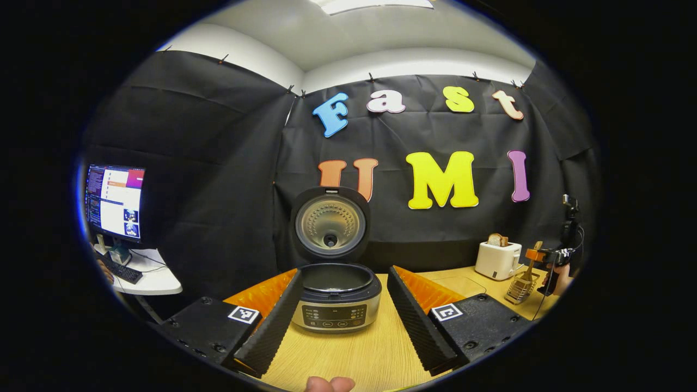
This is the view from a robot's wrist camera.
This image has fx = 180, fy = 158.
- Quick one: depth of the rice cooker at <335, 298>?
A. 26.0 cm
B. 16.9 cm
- A
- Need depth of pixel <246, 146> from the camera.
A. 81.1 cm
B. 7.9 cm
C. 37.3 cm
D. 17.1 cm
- A
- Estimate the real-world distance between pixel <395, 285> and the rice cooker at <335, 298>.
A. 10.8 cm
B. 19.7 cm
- B
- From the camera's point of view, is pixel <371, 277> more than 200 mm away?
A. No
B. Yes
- B
